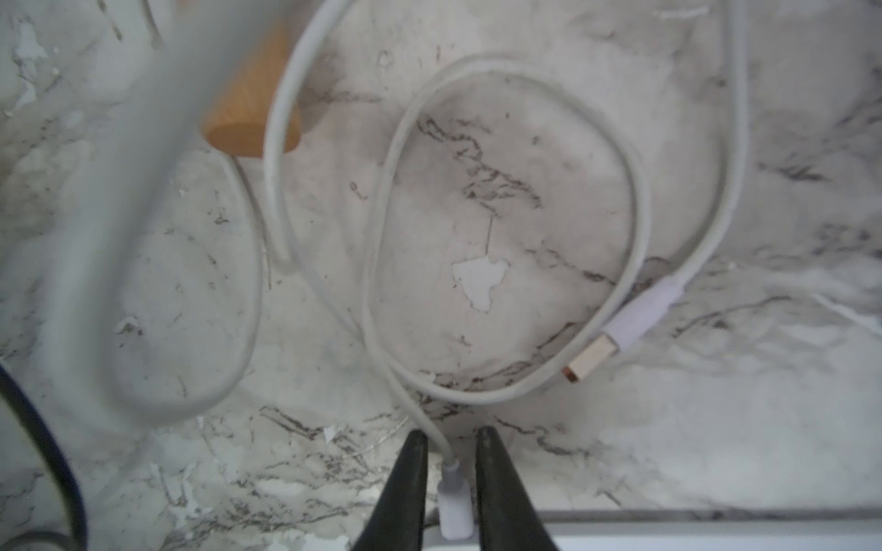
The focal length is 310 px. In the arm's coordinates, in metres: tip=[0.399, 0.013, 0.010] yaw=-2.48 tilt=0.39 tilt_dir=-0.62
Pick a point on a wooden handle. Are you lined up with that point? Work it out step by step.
Wooden handle: at (252, 109)
Spot straight below the gripper: (446, 440)
Error right in the image ≈ -0.042 m
Error up in the image ≈ 0.086 m
Image right, in the arm's axes = (cos(yaw), sin(yaw)) = (cos(-2.48), sin(-2.48)) = (-0.789, -0.614)
Image up, in the arm's axes = (-sin(yaw), cos(yaw)) = (0.614, -0.789)
Move = error right × image right + error up × image up = -0.042 × (-0.789, -0.614) + 0.086 × (0.614, -0.789) = (0.086, -0.042) m
Goal = tip + move = (0.399, 0.013) + (0.086, -0.042) = (0.485, -0.029) m
Distance to move = √(0.086² + (-0.042)²) = 0.096 m
Lined up (within 0.02 m)? 0.096 ≥ 0.02, so no
